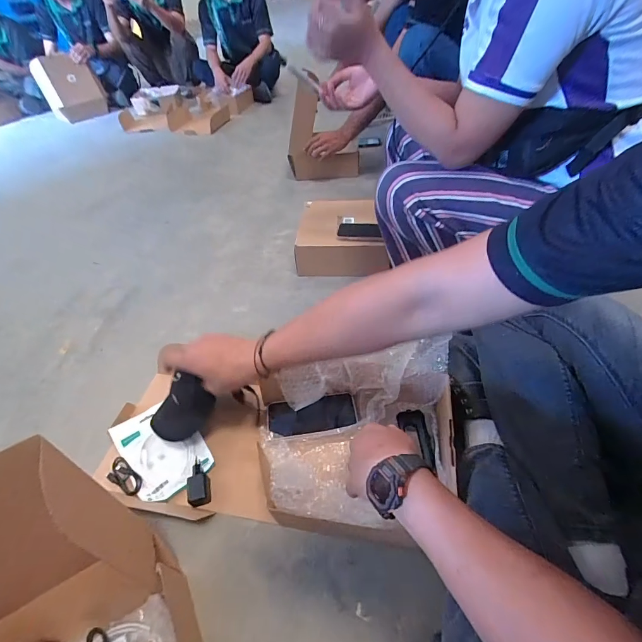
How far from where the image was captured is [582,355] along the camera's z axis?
51.5cm

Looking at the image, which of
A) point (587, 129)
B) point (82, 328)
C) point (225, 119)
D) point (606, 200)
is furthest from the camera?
point (225, 119)

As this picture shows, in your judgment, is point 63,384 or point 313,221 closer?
point 63,384

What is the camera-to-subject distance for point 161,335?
0.90m

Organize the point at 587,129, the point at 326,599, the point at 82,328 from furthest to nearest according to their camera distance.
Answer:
the point at 82,328 > the point at 587,129 > the point at 326,599

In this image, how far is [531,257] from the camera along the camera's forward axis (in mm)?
297

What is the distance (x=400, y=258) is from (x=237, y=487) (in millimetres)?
606

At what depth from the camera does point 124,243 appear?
46.32 inches

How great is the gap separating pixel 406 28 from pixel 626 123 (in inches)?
28.57

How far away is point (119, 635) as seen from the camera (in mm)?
474

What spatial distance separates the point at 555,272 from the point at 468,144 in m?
0.41

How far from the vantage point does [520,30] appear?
0.50m

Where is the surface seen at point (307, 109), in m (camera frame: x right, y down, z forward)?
(-0.048, -0.744, 1.260)

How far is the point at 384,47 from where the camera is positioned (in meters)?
0.84

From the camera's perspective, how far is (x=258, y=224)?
1214 mm

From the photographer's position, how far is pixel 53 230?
52.43 inches

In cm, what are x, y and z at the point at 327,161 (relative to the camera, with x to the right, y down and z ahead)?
(2.4, -64.4, 144.6)

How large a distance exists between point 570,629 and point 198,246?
1187mm

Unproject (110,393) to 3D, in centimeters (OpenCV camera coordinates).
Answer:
(-46.8, 16.1, 79.7)

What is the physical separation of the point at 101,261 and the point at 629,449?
1.30m

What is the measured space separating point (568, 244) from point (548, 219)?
27 mm

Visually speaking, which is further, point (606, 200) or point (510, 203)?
point (510, 203)

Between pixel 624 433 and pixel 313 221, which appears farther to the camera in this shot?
pixel 313 221
